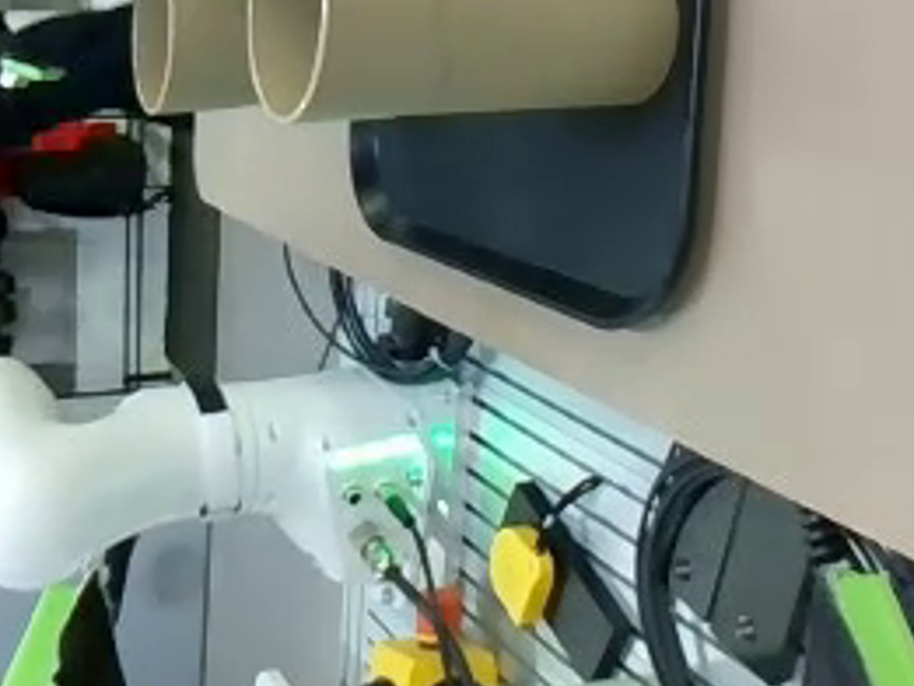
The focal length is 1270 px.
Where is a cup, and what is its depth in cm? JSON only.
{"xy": [390, 12], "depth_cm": 43.6}
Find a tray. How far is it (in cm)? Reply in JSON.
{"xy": [558, 204], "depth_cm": 59.1}
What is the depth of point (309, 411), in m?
1.009
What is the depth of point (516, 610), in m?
0.862
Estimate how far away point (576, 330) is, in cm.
58.2
